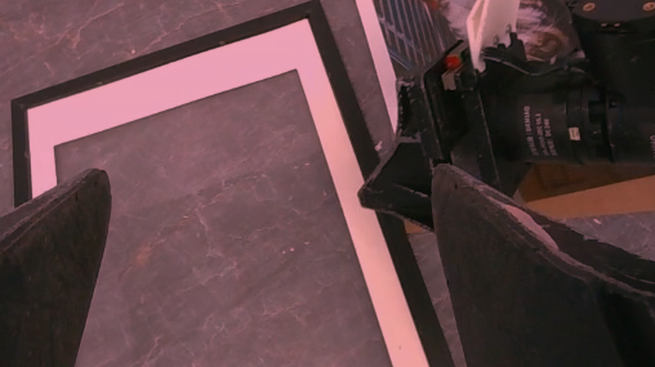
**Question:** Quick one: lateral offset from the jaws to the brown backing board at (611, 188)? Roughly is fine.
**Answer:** Right 27 centimetres.

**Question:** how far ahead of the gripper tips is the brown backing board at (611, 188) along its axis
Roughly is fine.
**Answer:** About 15 centimetres.

